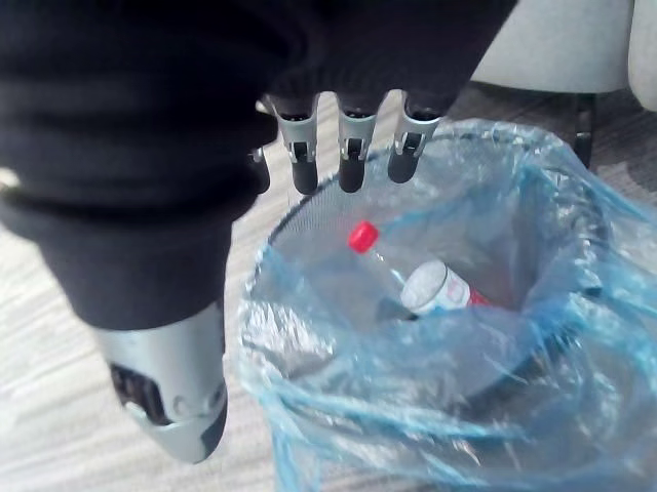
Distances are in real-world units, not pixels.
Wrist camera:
- How much is the distance from the spot at [415, 200] to the spot at [340, 46]?
- That's roughly 22.6 centimeters.
- nearer the camera? the spot at [415, 200] or the spot at [340, 46]
- Pretty sure it's the spot at [340, 46].
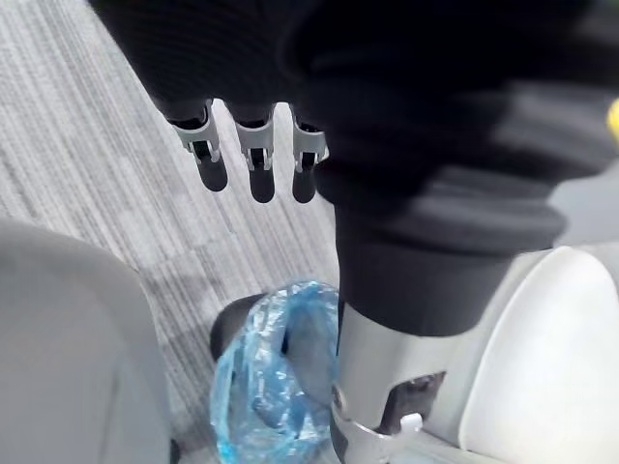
- How much is the distance from the spot at [90, 234] to the spot at [150, 152]?
- That's roughly 18.2 centimeters.
- nearer the camera? the spot at [94, 186] or the spot at [25, 396]
- Pretty sure it's the spot at [25, 396].
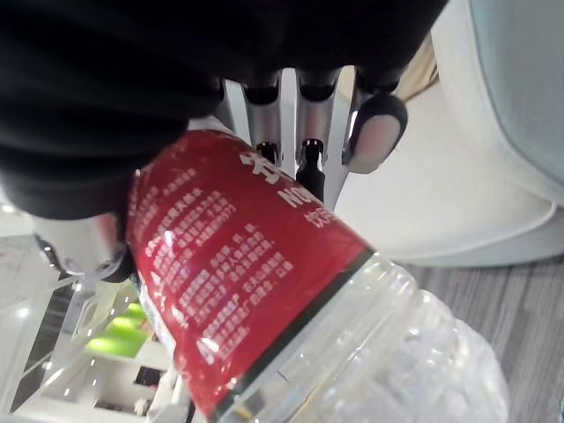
- How much is the distance from the spot at [547, 343] to the spot at [412, 239]?
- That's roughly 38.4 centimeters.
- nearer the camera? the spot at [492, 189] or the spot at [540, 342]
- Pretty sure it's the spot at [492, 189].
